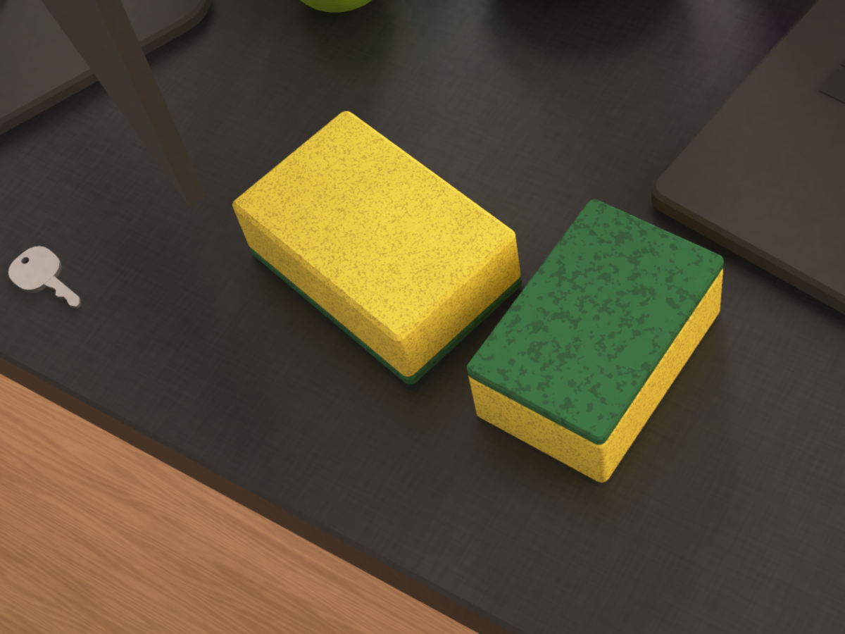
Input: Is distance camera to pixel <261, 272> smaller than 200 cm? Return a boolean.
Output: True
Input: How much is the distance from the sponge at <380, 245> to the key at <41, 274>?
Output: 17.5 cm
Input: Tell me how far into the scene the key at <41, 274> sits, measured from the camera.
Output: 67.0 cm
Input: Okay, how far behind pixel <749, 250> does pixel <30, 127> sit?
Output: 11.1 cm
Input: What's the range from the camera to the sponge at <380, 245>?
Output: 60.7 cm
